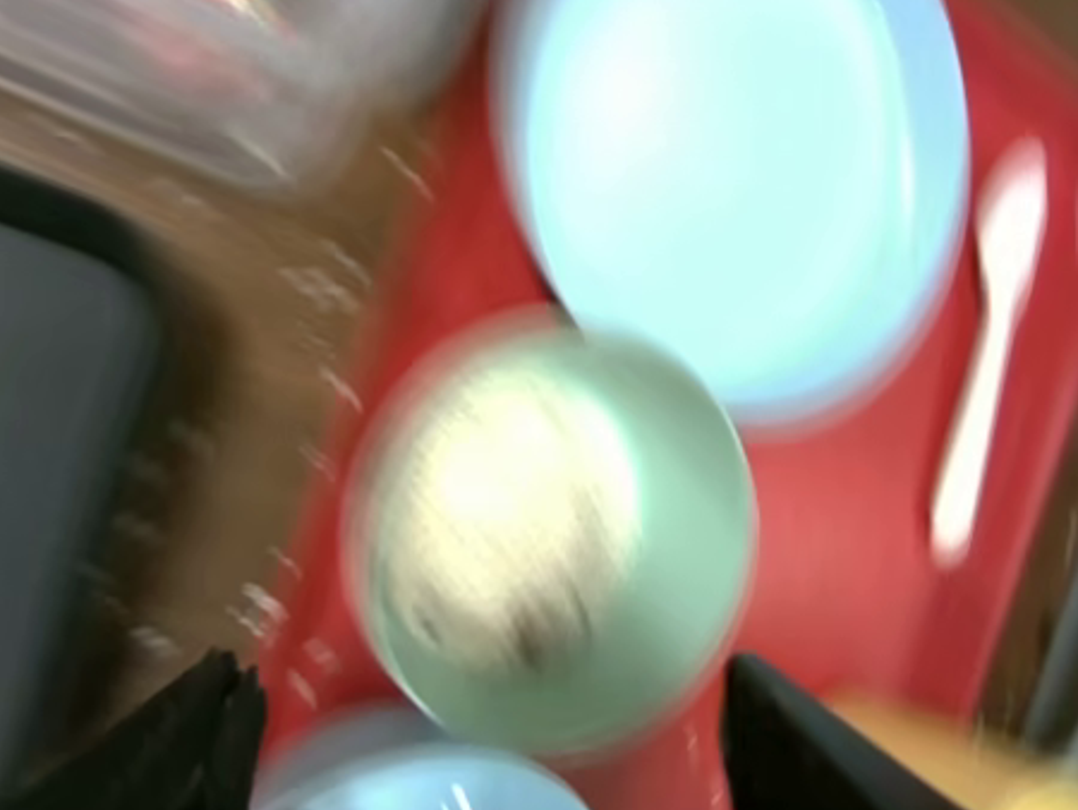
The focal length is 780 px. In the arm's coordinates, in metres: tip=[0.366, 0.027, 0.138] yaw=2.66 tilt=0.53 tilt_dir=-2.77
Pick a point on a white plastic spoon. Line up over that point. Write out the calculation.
White plastic spoon: at (1012, 202)
Where the gripper would land: (309, 495)
Error right in the picture ≈ 0.283 m
Error up in the picture ≈ 0.109 m
Picture right, in the arm's axes = (cos(yaw), sin(yaw)) = (cos(2.66), sin(2.66)) = (-0.886, 0.463)
Picture up, in the arm's axes = (-sin(yaw), cos(yaw)) = (-0.463, -0.886)
Move = error right × picture right + error up × picture up = 0.283 × (-0.886, 0.463) + 0.109 × (-0.463, -0.886) = (-0.301, 0.034) m
Target = tip + move = (0.366, 0.027) + (-0.301, 0.034) = (0.065, 0.061) m
Length of the move = √((-0.301)² + 0.034²) = 0.303 m
Lined up before the move (within 0.02 m)? 0.303 ≥ 0.02, so no
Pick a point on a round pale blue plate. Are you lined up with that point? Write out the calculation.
Round pale blue plate: at (736, 113)
Where the gripper would land: (309, 495)
Error right in the picture ≈ 0.145 m
Error up in the picture ≈ 0.128 m
Picture right, in the arm's axes = (cos(yaw), sin(yaw)) = (cos(2.66), sin(2.66)) = (-0.886, 0.463)
Picture up, in the arm's axes = (-sin(yaw), cos(yaw)) = (-0.463, -0.886)
Move = error right × picture right + error up × picture up = 0.145 × (-0.886, 0.463) + 0.128 × (-0.463, -0.886) = (-0.188, -0.046) m
Target = tip + move = (0.366, 0.027) + (-0.188, -0.046) = (0.178, -0.019) m
Length of the move = √((-0.188)² + (-0.046)²) = 0.194 m
Lined up (within 0.02 m)? 0.194 ≥ 0.02, so no
